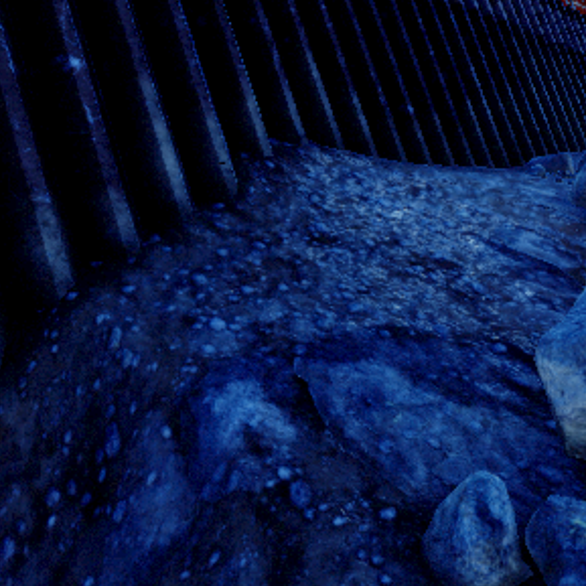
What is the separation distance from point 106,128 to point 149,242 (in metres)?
0.88

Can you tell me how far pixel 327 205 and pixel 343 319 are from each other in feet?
5.09

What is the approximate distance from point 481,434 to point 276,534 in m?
1.02

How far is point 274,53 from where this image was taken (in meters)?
6.16

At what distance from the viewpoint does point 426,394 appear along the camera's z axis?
3.23 metres

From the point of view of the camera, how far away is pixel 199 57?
5723mm

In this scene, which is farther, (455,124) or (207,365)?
(455,124)

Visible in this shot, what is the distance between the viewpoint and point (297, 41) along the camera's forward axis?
6494mm

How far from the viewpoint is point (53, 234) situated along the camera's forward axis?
14.0 feet

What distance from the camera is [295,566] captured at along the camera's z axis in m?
2.48

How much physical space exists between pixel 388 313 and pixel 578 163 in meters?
5.85

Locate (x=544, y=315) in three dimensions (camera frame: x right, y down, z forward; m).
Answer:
(1.58, 0.14, 3.88)

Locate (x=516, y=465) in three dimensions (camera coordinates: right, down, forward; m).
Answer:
(0.98, 0.75, 2.76)

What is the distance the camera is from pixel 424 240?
4.73 m

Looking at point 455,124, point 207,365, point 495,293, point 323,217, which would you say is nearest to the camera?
point 207,365

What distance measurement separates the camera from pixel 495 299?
4040 millimetres

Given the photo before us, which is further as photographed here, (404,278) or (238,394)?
(404,278)

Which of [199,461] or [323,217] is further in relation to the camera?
[323,217]

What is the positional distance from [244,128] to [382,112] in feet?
6.80

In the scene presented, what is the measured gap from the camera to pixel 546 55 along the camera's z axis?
11.4 m

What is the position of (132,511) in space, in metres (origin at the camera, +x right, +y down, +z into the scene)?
(-0.67, 0.95, 3.07)

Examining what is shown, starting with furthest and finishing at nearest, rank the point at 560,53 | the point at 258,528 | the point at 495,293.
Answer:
the point at 560,53
the point at 495,293
the point at 258,528

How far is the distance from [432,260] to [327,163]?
5.83 ft
